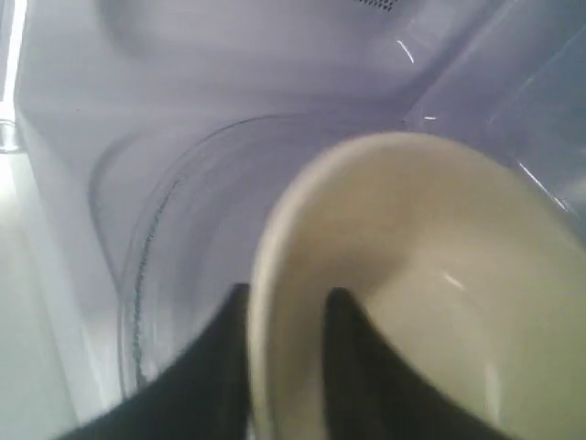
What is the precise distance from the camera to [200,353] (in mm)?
87

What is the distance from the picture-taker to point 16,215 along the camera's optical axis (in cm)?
20.9

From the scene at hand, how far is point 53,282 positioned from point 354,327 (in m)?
0.151

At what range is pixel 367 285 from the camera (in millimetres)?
149

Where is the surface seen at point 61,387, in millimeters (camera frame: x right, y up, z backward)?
(-89, -72, -176)

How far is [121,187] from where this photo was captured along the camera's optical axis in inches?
9.80

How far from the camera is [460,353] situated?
0.487 ft

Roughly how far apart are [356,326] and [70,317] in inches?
5.55

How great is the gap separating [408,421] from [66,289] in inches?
6.67

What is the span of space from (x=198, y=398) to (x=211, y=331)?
2.1 centimetres

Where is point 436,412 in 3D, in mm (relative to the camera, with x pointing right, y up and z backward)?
(22, -32, -69)

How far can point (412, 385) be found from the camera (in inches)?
3.18

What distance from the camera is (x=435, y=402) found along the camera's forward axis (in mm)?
72

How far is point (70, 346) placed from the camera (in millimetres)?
185

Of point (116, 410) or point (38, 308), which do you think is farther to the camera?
point (38, 308)
